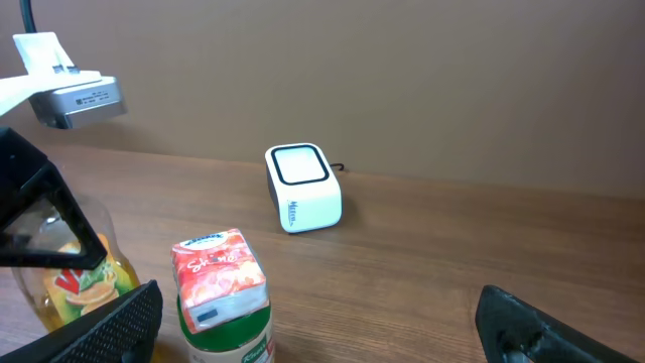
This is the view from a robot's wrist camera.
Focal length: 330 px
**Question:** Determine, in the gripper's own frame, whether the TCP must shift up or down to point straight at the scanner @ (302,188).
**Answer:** down

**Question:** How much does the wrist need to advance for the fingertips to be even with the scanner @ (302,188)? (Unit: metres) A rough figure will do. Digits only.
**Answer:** 0.33

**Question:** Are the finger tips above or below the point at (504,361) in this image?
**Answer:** above

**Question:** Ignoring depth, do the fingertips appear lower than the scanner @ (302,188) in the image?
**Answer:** yes

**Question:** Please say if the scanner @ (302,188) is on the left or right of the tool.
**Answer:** left

